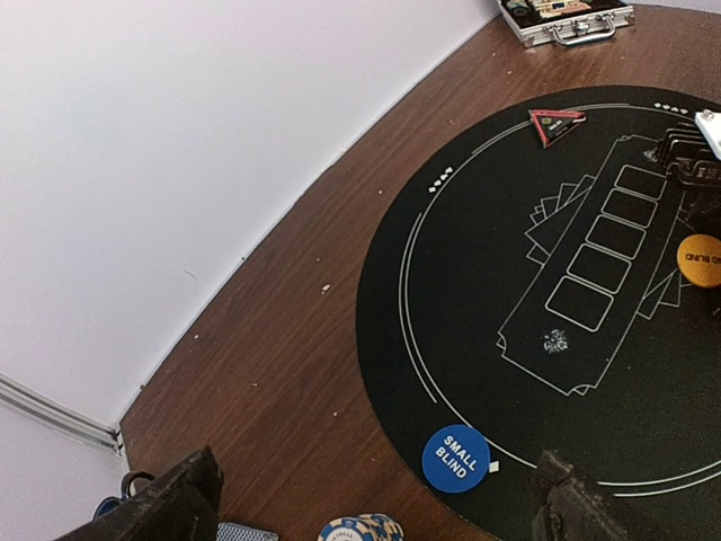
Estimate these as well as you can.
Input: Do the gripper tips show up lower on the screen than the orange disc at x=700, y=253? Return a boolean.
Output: True.
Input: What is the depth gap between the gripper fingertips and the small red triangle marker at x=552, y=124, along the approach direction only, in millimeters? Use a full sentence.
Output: Moving straight along its axis, the tool tip reaches the level of the small red triangle marker at x=552, y=124 after 346 millimeters.
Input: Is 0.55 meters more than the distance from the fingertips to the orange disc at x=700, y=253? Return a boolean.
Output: true
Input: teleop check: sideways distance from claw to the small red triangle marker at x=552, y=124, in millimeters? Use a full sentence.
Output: With respect to the gripper tips, the lateral displacement of the small red triangle marker at x=552, y=124 is 198 millimeters right.
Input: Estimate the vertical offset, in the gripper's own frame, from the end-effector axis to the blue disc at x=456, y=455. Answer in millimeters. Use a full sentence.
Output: The up/down move of the end effector in its own frame that lines it up with the blue disc at x=456, y=455 is 120 millimeters down.
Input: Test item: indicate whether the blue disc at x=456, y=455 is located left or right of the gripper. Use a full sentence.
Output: To line up with the blue disc at x=456, y=455, the gripper must shift right.
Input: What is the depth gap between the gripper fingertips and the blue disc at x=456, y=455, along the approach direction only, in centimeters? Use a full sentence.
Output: The axial distance from the jaws to the blue disc at x=456, y=455 is 10.5 centimeters.
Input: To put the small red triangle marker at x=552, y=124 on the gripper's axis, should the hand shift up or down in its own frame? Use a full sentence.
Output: For pointing at the small red triangle marker at x=552, y=124, the required vertical shift in the gripper's own frame is up.
